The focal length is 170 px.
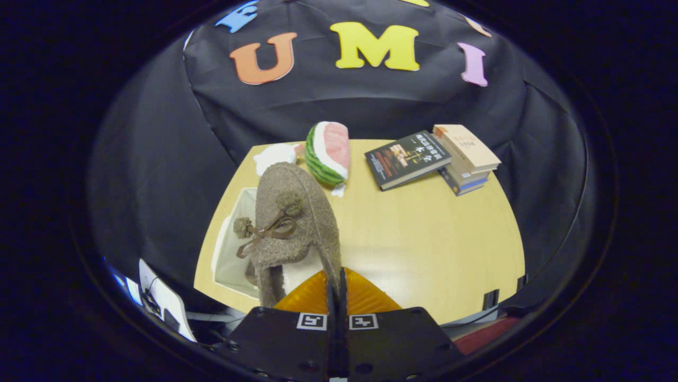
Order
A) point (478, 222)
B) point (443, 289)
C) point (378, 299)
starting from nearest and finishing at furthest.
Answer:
point (378, 299), point (443, 289), point (478, 222)

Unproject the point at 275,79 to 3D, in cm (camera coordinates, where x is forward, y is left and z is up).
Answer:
(55.5, 31.1, 59.8)

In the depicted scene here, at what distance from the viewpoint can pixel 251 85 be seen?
0.56 metres

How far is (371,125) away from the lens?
76.6 centimetres

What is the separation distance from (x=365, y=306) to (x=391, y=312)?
0.02 meters

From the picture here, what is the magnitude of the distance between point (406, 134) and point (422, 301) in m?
0.82

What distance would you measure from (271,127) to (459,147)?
865mm

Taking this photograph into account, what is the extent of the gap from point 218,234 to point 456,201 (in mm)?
822

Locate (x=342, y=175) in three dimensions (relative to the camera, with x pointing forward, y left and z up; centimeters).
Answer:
(50.2, 0.4, 6.0)

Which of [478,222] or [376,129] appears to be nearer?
[478,222]

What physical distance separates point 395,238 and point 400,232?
0.02m

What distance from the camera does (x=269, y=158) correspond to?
1.724ft

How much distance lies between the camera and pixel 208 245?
1.372ft

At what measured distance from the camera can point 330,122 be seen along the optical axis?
601 millimetres

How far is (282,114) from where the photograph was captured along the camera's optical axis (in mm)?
719

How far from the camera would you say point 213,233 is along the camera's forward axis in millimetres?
454

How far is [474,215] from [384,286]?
0.39 meters

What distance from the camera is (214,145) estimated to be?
730 millimetres

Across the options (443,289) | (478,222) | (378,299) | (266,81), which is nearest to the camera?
(378,299)

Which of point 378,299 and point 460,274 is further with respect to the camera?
point 460,274

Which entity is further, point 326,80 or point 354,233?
point 326,80

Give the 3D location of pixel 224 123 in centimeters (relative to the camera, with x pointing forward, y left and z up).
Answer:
(70.8, 67.9, 45.5)

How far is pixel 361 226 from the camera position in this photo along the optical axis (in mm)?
460
